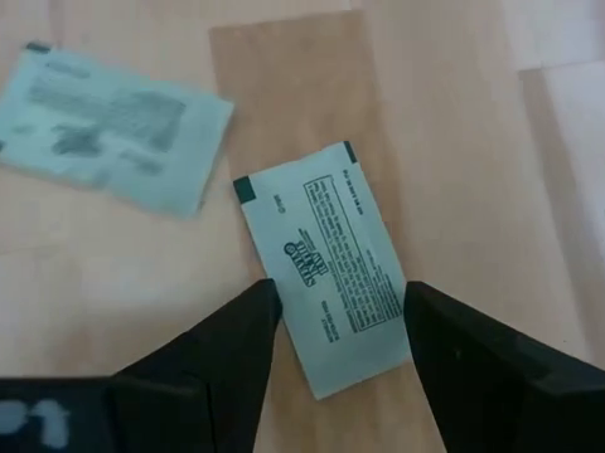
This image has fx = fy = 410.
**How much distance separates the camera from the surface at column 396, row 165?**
Roughly 108 mm

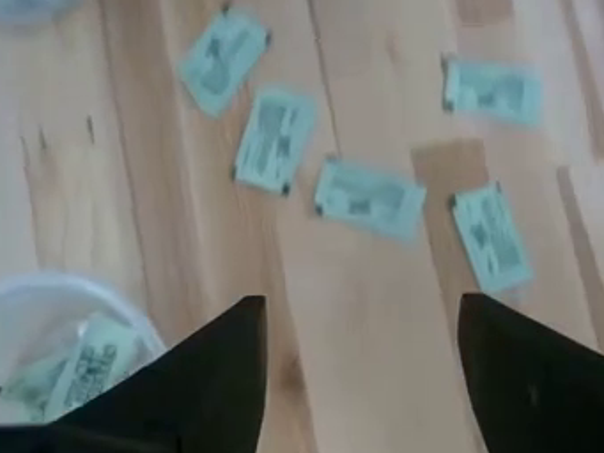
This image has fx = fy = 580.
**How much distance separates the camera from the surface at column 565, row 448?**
Roughly 70 mm

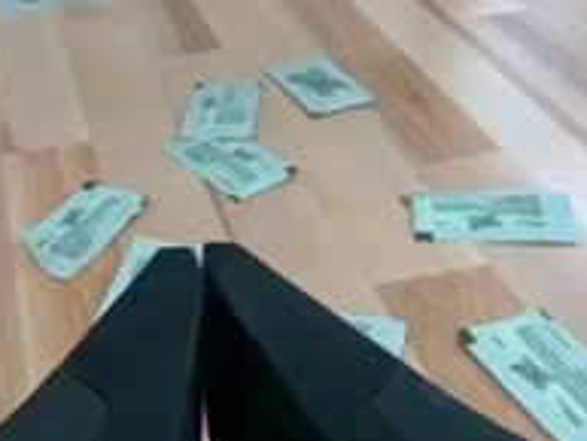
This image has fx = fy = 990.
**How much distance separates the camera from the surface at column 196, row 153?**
Roughly 469 mm

